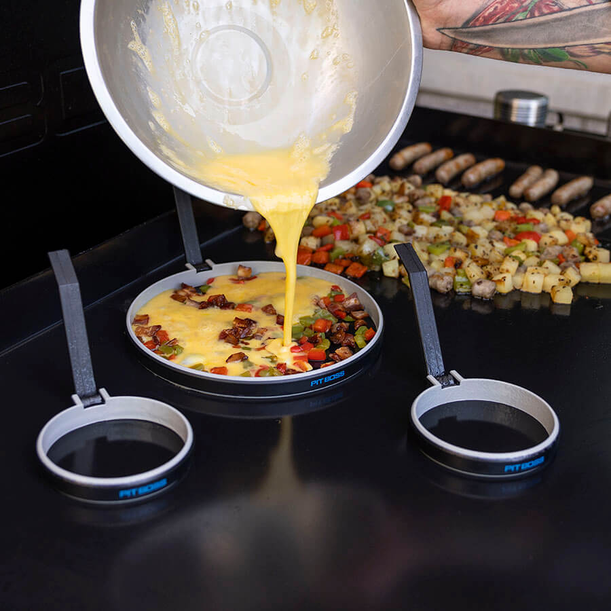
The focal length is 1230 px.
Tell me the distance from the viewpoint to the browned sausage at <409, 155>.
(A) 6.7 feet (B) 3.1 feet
A

